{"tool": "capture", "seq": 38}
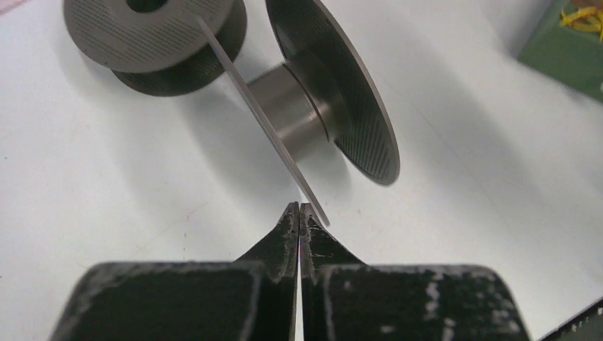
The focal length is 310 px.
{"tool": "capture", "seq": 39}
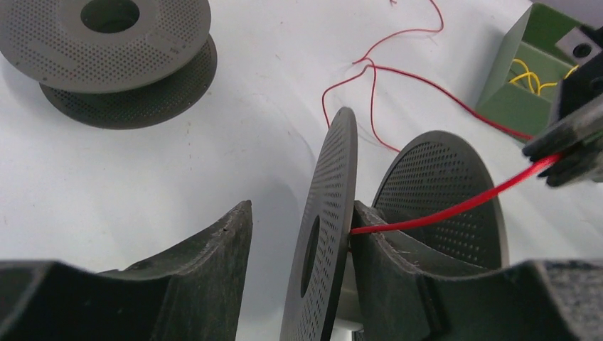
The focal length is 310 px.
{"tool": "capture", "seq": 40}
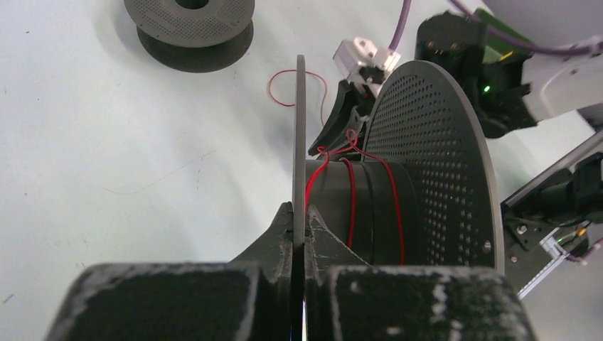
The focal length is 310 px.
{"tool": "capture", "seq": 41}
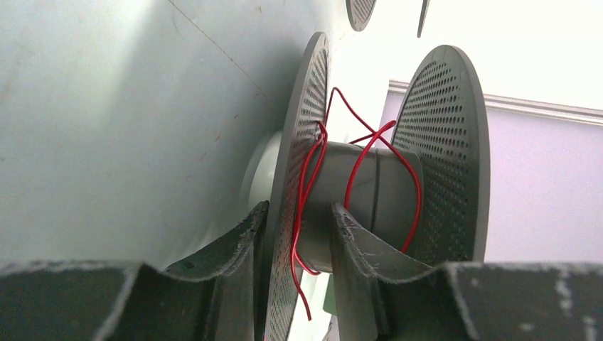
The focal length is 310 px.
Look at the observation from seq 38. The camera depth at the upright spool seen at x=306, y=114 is 22.5cm.
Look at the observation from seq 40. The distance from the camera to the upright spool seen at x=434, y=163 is 13.6cm.
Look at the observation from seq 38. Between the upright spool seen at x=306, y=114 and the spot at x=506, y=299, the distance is 20.2cm.
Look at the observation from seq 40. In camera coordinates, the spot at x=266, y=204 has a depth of 46.2cm.
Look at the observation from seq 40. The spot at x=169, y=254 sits 41.5cm from the camera.
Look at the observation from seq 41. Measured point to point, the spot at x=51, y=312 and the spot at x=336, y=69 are 28.0cm apart.
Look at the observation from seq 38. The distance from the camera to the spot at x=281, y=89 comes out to 22.7cm.
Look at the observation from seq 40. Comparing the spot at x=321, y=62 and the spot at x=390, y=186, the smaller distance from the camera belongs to the spot at x=390, y=186.
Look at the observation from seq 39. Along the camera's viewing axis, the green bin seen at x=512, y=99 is 36.2cm out.
